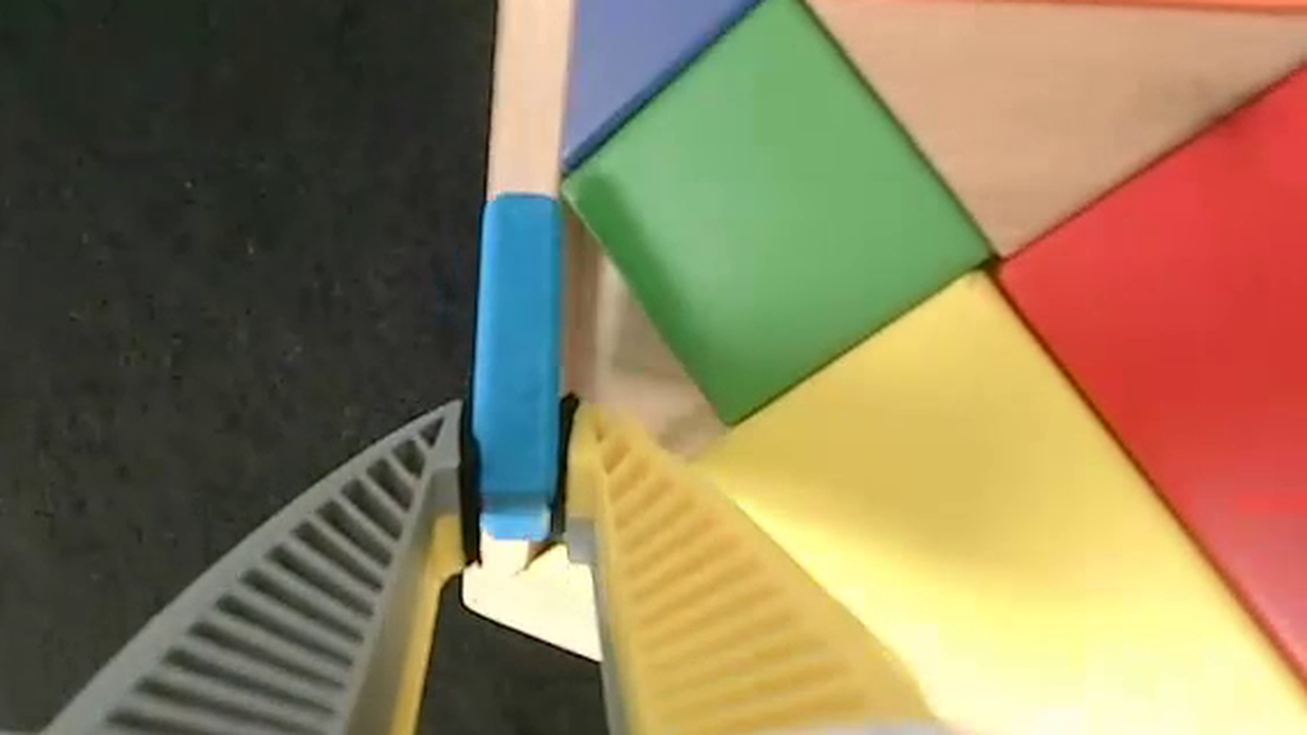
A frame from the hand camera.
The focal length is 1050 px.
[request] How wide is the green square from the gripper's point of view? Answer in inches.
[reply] 1.5 inches
